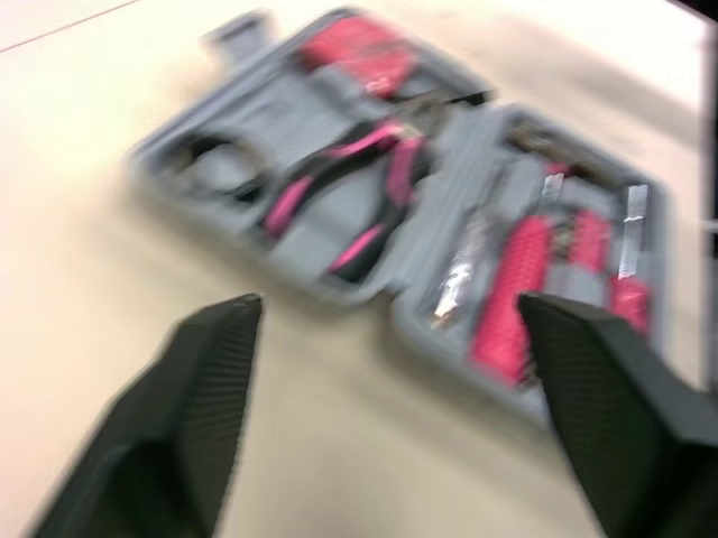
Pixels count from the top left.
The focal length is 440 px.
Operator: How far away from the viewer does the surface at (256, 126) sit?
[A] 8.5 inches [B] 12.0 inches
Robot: [A]
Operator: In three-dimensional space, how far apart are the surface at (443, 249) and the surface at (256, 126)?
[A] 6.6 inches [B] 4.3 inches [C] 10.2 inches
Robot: [B]
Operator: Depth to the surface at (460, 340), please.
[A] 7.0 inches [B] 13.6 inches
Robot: [A]
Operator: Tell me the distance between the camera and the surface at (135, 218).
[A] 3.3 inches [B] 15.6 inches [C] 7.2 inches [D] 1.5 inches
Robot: [C]
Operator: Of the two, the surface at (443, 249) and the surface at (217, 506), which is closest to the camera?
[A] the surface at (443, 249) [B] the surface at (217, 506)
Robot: [B]
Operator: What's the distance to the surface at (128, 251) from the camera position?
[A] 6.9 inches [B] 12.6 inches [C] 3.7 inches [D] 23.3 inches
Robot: [A]
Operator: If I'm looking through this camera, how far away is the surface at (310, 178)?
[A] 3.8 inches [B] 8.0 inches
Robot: [B]
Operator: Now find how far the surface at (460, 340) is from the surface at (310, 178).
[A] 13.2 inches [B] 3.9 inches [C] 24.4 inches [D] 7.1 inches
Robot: [B]
